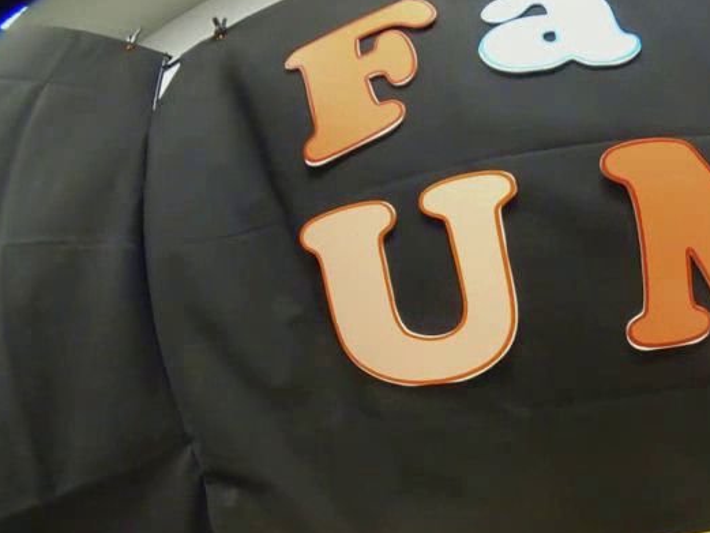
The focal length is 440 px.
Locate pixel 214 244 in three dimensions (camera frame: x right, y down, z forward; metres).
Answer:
(-0.256, -0.055, 0.771)

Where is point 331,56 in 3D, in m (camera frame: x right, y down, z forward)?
(-0.074, -0.433, 0.714)

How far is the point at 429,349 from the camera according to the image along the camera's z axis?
1.938 feet

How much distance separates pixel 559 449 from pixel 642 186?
0.428 meters

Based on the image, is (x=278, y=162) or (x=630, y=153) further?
(x=278, y=162)

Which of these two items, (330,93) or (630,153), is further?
(330,93)

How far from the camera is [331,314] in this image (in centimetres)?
68.3

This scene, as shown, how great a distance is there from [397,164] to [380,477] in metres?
0.549

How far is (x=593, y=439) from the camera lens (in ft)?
1.569

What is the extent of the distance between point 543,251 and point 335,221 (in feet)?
1.047

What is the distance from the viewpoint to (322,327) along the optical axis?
69.5cm

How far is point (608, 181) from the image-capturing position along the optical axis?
49.3 cm

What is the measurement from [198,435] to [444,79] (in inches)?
30.64

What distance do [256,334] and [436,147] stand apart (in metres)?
0.444

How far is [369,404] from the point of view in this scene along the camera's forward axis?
0.637m

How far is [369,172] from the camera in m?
0.669

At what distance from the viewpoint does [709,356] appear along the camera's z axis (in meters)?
0.417

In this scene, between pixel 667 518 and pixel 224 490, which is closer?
pixel 667 518

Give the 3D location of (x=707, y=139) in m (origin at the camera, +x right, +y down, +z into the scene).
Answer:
(0.432, -0.230, 0.423)

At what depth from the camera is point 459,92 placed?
595 mm

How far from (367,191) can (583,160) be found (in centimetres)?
31.9
